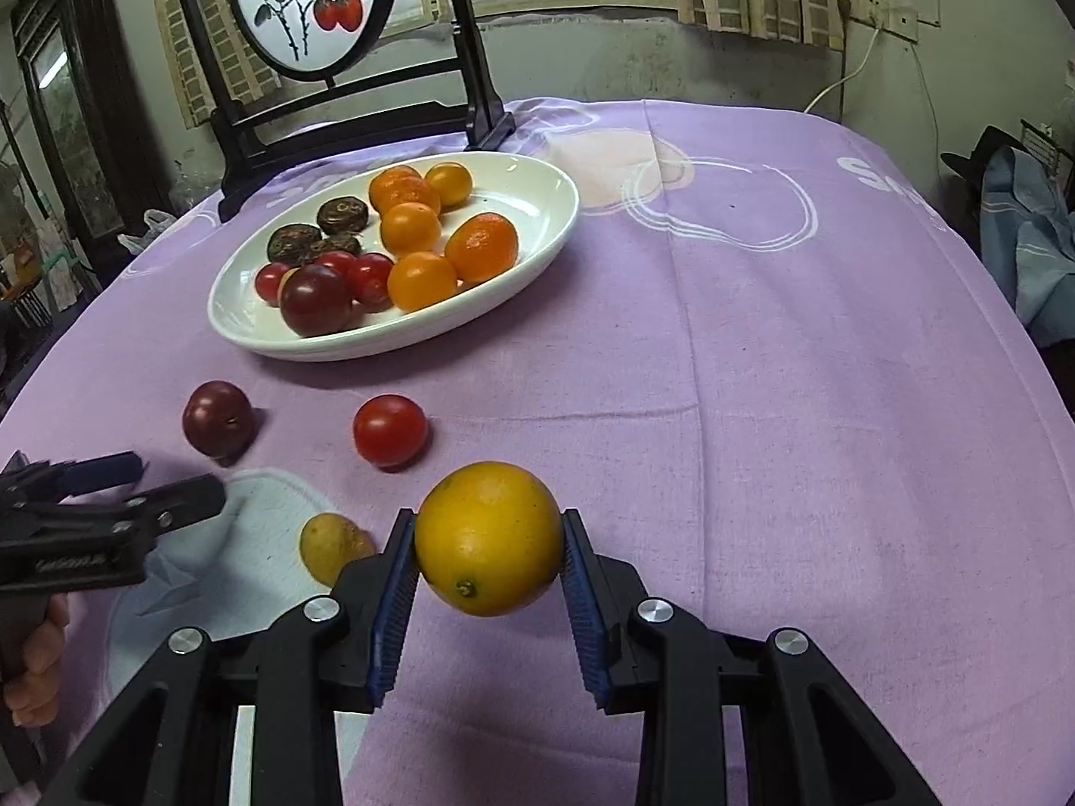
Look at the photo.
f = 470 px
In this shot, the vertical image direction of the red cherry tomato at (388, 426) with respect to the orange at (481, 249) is down.
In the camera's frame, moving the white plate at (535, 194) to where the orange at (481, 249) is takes 3.7 centimeters to the left, 7.1 centimeters down and 7.8 centimeters back.
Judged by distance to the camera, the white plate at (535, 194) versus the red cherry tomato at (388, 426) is farther.
